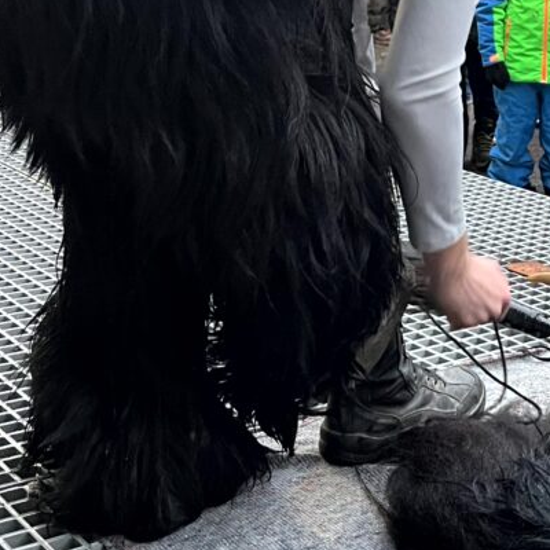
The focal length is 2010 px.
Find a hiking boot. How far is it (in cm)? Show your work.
Position in the image: (392, 398)
Edges: (319, 439), (468, 367)
Span in pixels = √((468 − 319)² + (439 − 367)²) = 165 px
Physical span ≈ 29.6 cm
Depth = focal length × physical span ÷ span in pixels = 2010 × 29.6 ÷ 165 = 360.6 cm
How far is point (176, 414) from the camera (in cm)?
333.9
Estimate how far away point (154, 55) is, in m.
2.981
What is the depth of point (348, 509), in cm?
342.9
